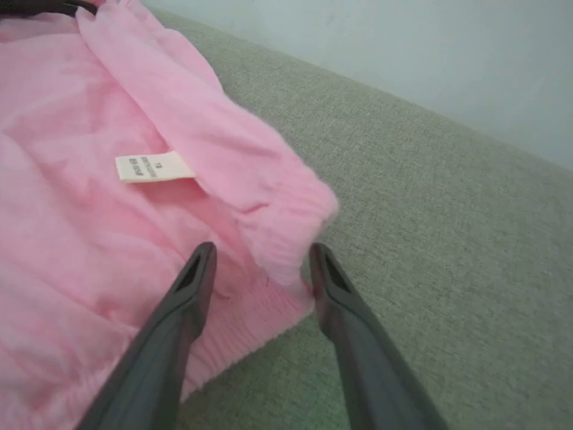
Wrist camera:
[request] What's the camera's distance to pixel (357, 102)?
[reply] 23.2 centimetres
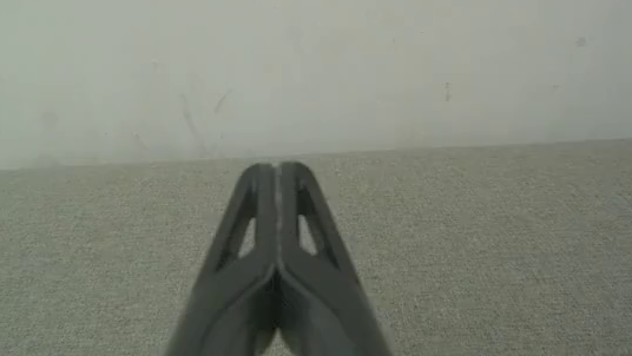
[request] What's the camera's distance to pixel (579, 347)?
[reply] 27.8 centimetres
